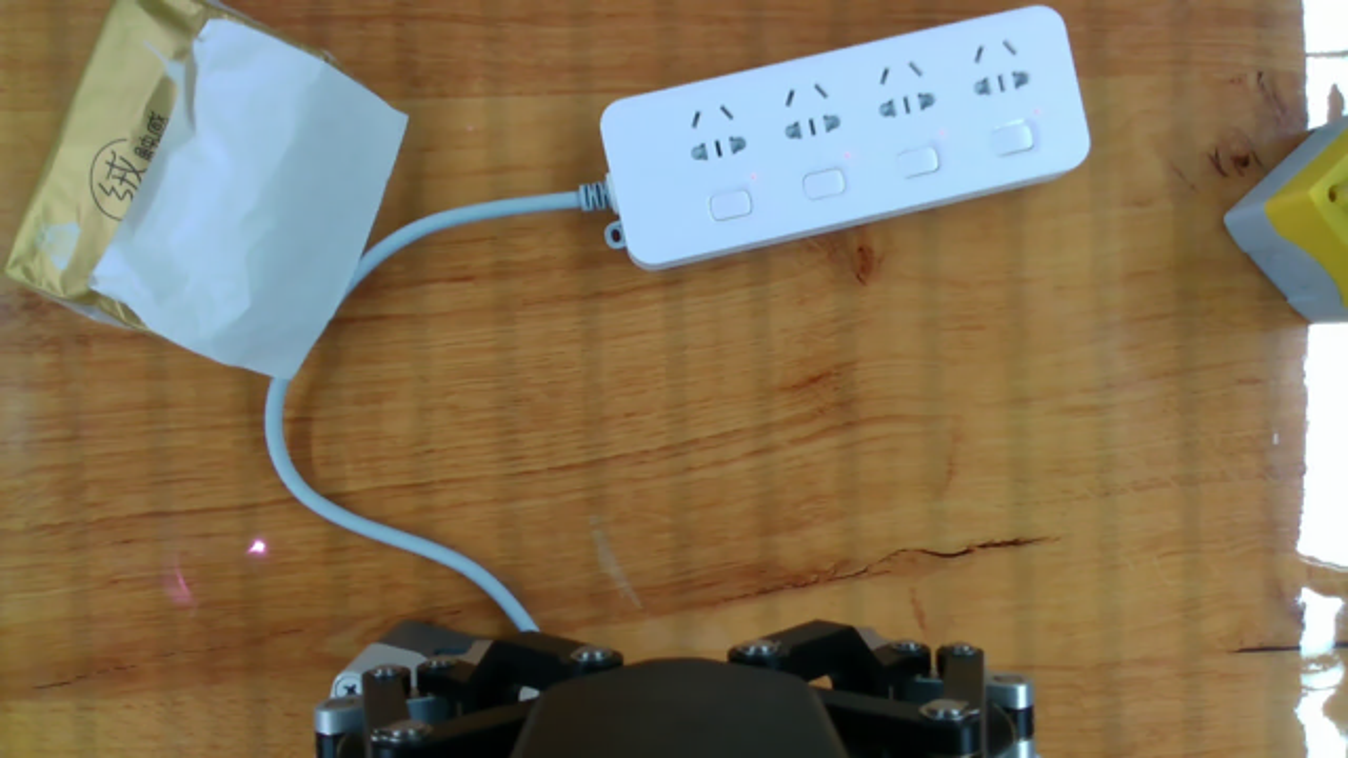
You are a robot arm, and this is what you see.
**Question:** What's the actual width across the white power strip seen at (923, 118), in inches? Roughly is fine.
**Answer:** approx. 3 inches

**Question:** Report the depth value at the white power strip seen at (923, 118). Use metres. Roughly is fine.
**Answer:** approx. 0.42 metres

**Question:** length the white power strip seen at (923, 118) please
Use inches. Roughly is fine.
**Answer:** approx. 8 inches

